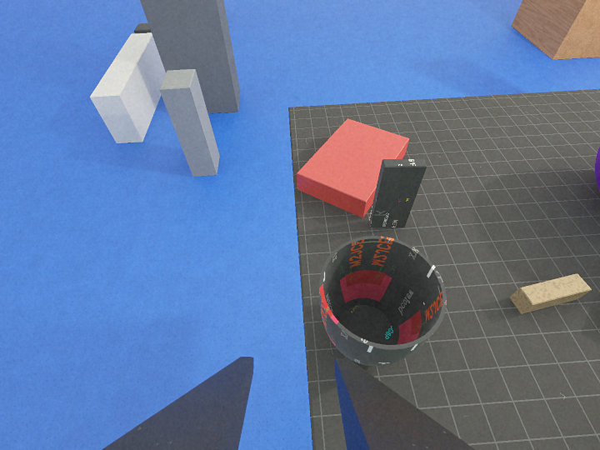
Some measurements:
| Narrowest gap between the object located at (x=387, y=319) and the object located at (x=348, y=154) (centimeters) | 9.2 |
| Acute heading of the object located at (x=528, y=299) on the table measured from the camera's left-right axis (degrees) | 13 |
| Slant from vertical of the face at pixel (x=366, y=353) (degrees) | 2 |
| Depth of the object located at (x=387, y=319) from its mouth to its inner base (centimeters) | 8.2 |
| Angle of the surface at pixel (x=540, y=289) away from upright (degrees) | 90 |
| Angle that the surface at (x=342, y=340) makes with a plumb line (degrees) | 2 |
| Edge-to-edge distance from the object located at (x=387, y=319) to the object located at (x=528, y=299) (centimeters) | 10.4 |
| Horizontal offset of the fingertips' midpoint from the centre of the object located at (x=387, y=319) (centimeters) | 8.3 |
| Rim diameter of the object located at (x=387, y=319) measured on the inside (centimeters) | 7.9 |
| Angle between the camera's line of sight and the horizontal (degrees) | 51 |
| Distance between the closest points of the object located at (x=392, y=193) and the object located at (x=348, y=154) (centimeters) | 0.7 |
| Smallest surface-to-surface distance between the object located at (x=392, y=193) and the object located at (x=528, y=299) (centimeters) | 11.6 |
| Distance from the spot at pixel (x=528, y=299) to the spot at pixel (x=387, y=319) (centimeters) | 12.1 |
